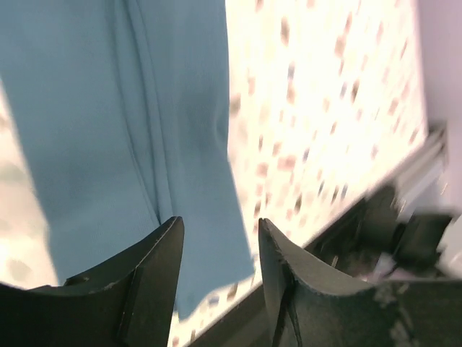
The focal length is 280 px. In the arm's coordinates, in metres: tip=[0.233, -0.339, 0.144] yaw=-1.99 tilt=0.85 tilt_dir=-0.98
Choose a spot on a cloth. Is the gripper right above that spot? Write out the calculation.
Cloth: pixel (116, 84)
Spot straight below the gripper: (149, 182)
Error right in the image: about -0.025 m
Error up in the image: about 0.085 m
Image right, in the arm's axes = (cos(yaw), sin(yaw)) = (cos(-1.99), sin(-1.99)) = (-0.407, -0.913)
Image up, in the arm's axes = (-sin(yaw), cos(yaw)) = (0.913, -0.407)
Move = error right * image right + error up * image up = -0.025 * (-0.407, -0.913) + 0.085 * (0.913, -0.407) = (0.088, -0.012) m
Goal = tip + move = (0.233, -0.339) + (0.088, -0.012) = (0.321, -0.351) m
Length of the move = sqrt(0.088^2 + (-0.012)^2) = 0.089 m
Lined up (within 0.02 m)? 0.089 >= 0.02, so no
